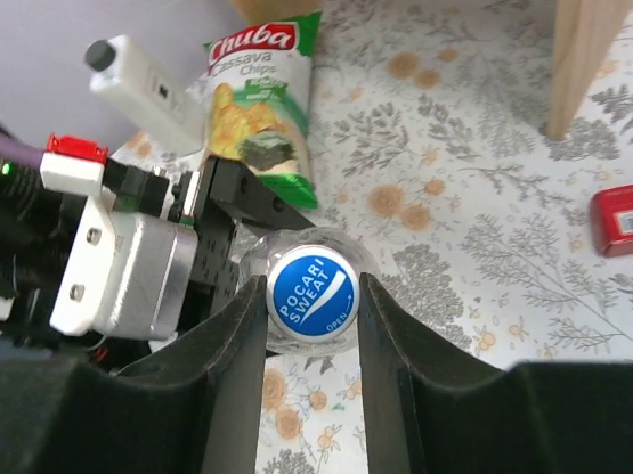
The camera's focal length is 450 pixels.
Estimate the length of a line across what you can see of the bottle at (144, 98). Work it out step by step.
True size ≈ 7.7 cm
Edges: (128, 118), (166, 73)
Size in the image = √((166 - 128)² + (118 - 73)²) = 59 px
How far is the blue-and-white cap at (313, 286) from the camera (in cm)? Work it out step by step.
True size ≈ 3.0 cm
Edges: (313, 245), (313, 342)
Size in the image = 342 - 245 = 97 px
Depth = focal length · true size / size in the image = 450 · 3.0 / 97 = 13.9 cm
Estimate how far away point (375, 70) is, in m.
0.566
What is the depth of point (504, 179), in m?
0.453
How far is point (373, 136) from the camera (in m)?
0.533
